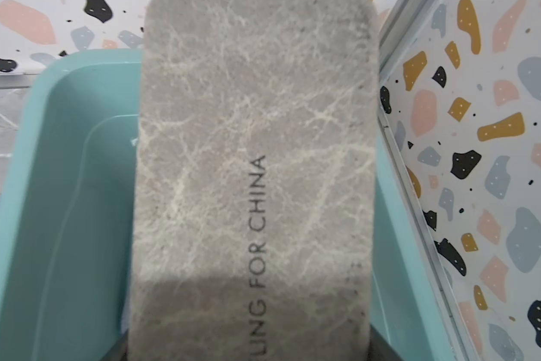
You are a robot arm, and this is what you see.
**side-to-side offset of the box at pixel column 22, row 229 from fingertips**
The left/right displacement of the box at pixel column 22, row 229 relative to the tool tip is 119 mm to the left.

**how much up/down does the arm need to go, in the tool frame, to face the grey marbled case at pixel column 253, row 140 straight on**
On the wrist cam picture, the grey marbled case at pixel column 253, row 140 is away from where the fingers aim, vertically, by 62 mm up.

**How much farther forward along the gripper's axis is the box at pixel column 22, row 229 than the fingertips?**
The forward offset of the box at pixel column 22, row 229 from the gripper's fingertips along the approach axis is 58 mm.

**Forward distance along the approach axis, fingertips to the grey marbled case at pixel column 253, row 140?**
In the gripper's forward direction, the gap from the tips to the grey marbled case at pixel column 253, row 140 measures 6 mm.

